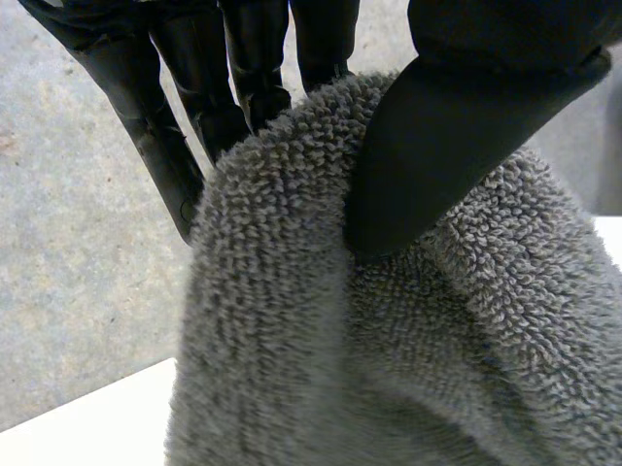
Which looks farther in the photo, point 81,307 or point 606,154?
point 606,154

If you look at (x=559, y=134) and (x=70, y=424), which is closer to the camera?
(x=70, y=424)

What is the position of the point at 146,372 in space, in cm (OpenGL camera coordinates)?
(-27.6, -22.7, -63.2)

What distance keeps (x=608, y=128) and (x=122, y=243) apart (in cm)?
108.6

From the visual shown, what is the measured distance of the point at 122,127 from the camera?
2.010 feet

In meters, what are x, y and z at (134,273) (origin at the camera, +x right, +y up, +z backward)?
(-0.295, -0.062, -0.633)

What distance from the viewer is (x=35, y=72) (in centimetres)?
56.2

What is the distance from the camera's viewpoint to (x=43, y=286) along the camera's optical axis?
58.4cm

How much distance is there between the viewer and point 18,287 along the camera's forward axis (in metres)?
0.572

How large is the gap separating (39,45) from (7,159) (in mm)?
177

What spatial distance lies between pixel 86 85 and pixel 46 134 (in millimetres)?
96

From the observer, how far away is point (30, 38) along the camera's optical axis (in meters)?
0.556

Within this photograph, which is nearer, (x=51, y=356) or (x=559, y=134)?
(x=51, y=356)

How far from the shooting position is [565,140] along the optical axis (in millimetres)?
857

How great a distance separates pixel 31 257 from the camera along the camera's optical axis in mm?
575

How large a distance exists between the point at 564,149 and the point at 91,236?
97.8cm

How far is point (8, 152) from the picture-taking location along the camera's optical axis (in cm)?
55.7

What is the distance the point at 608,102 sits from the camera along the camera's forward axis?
890 mm

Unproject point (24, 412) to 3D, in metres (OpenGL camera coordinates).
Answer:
(-0.444, -0.273, -0.585)

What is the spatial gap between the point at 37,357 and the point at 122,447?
259 mm

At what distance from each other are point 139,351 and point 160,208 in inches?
9.72
